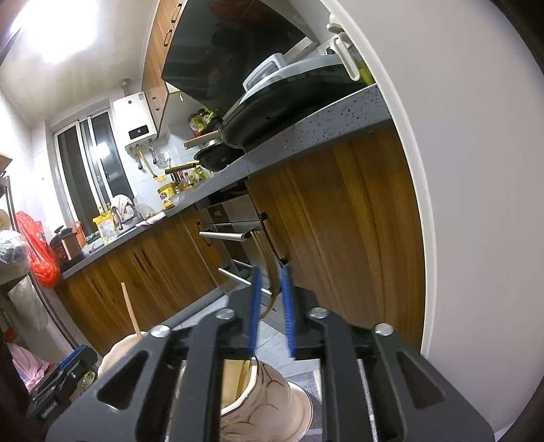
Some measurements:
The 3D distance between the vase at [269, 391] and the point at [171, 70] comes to 60in.
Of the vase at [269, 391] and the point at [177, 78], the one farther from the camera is the point at [177, 78].
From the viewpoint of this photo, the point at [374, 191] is 10in away.
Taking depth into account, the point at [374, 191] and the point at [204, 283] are 59in apart.
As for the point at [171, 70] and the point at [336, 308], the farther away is the point at [171, 70].
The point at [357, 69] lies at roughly 8in from the camera.
